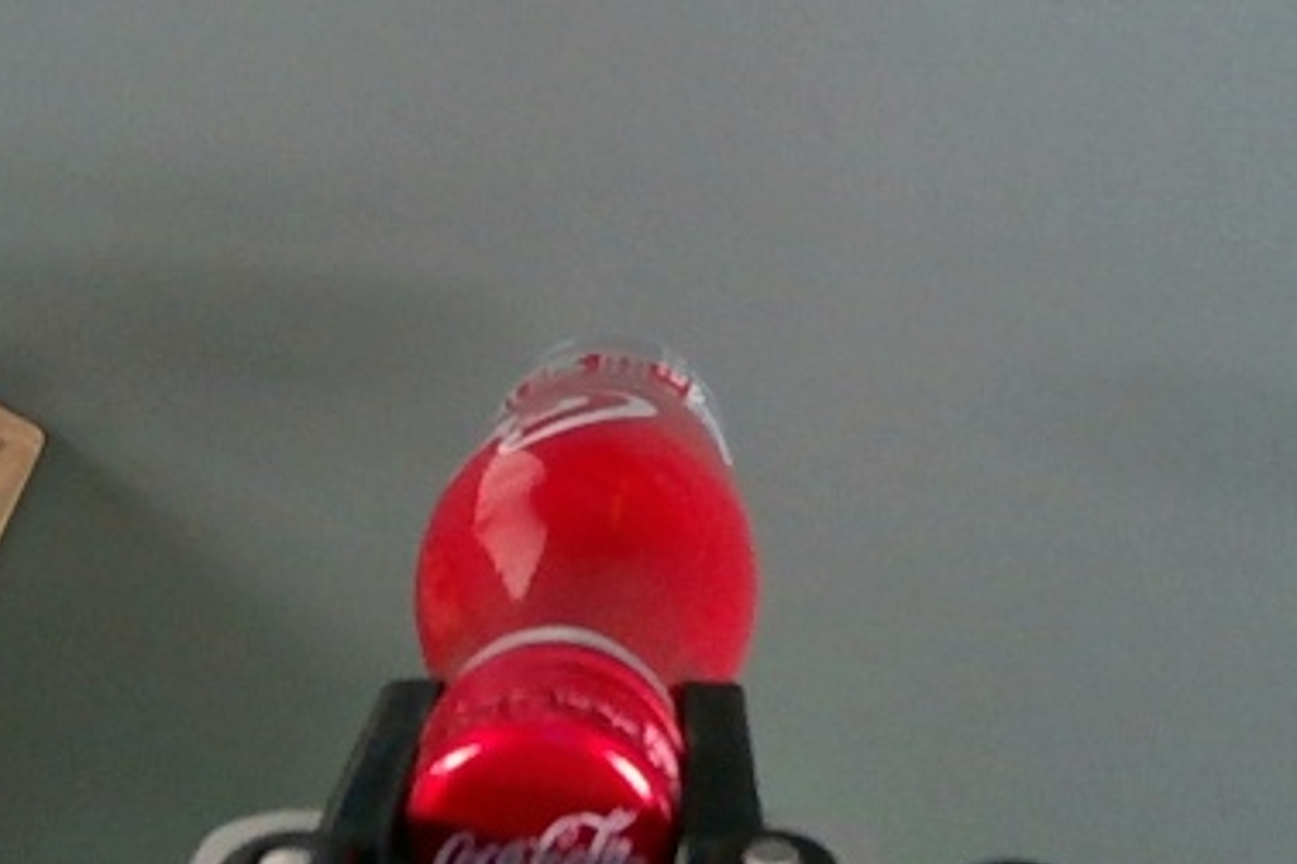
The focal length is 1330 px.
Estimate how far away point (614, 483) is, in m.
0.180
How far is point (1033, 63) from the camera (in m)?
0.582
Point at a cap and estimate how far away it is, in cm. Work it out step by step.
Pixel: (548, 772)
Endpoints: (411, 796), (676, 813)
Apparent span = √((676 − 411)² + (813 − 796)²) = 266 px
Real span ≈ 2.5 cm
Distance = focal length × real span / apparent span = 1330 × 2.5 / 266 = 12.5 cm
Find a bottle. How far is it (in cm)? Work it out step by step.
Pixel: (586, 583)
Endpoints: (424, 649), (741, 662)
Apparent span = √((741 − 424)² + (662 − 649)²) = 317 px
Real span ≈ 4.3 cm
Distance = focal length × real span / apparent span = 1330 × 4.3 / 317 = 18.0 cm
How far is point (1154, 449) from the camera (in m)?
0.641
